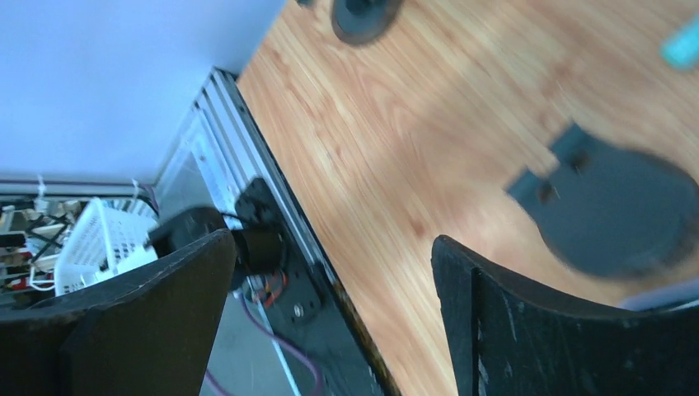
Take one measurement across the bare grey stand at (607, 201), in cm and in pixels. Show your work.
Real size ~ 8.0 cm
Edges: (580, 270), (628, 149)
Size in the image = sqrt((628 - 580)**2 + (270 - 149)**2) = 130 px
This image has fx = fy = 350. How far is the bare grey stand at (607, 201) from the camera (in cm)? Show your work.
Distance from the camera = focal length * real size / size in the image = 350 * 8.0 / 130 = 21.5 cm
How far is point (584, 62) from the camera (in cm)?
25.7
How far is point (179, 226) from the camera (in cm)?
35.4
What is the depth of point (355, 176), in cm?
38.9
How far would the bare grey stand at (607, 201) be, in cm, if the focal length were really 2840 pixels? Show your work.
Distance from the camera = focal length * real size / size in the image = 2840 * 8.0 / 130 = 174.8 cm
